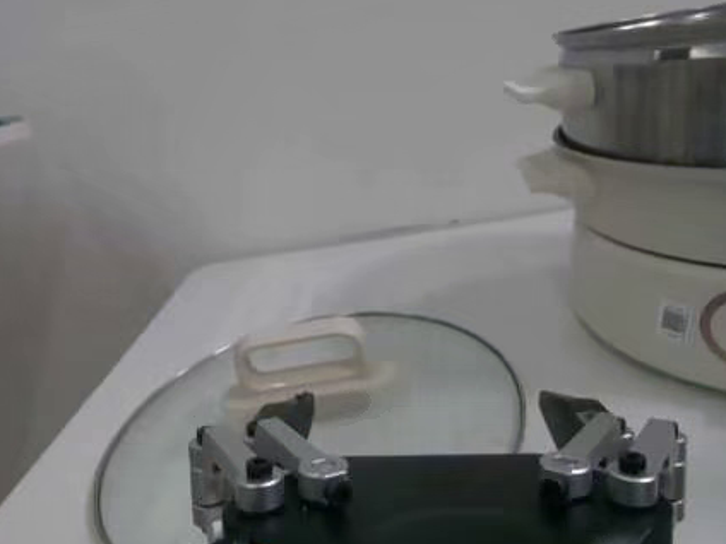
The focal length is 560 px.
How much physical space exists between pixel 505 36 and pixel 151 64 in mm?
405

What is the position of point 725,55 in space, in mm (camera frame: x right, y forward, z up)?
(174, 257, 104)

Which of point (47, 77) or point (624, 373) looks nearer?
point (624, 373)

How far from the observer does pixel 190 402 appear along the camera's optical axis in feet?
1.434

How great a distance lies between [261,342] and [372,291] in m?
0.227

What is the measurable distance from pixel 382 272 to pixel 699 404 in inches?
13.52

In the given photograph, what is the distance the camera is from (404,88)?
2.144 feet

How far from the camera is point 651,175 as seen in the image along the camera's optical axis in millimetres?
307

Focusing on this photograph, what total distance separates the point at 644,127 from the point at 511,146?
1.231 ft

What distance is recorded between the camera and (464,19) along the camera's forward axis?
0.622 meters

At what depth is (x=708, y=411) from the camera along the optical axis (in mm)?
327

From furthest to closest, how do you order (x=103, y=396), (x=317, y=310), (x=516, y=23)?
(x=516, y=23)
(x=317, y=310)
(x=103, y=396)

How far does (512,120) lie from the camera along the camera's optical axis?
2.172 feet

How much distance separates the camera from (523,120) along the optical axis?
2.171ft

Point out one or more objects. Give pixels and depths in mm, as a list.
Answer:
- cover (428, 370): 420 mm

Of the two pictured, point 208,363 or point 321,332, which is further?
point 208,363

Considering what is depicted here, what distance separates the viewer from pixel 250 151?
27.15 inches

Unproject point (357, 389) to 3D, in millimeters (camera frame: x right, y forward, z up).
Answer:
(-3, 367, -76)
